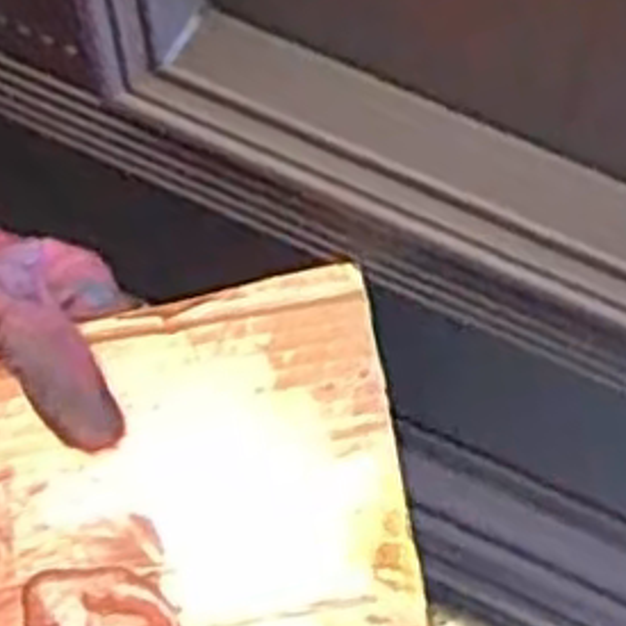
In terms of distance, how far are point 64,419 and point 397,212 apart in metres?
0.115

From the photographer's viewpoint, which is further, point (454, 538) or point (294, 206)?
point (454, 538)

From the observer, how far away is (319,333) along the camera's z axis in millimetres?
431

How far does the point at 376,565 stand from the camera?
405 millimetres

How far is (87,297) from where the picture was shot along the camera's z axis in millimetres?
435

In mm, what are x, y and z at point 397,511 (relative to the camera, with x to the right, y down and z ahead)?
(25, 60, 410)

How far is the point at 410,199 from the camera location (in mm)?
389

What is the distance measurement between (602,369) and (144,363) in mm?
141

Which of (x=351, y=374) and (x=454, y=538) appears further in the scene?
(x=454, y=538)

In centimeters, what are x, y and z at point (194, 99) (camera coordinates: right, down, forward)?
(-3.3, -6.0, 39.4)

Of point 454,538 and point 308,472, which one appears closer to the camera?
point 308,472

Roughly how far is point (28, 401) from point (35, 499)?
3.0cm

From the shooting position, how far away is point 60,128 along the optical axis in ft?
1.470

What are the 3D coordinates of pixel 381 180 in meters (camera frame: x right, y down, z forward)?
(0.019, -0.037, 0.389)

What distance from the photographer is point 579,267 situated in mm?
380

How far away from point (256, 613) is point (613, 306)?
0.137m

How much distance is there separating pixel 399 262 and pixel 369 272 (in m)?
0.013

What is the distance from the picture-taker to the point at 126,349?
43.0 centimetres

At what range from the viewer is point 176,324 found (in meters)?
0.432

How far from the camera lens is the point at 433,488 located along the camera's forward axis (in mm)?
542

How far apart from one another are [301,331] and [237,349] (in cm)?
2.1
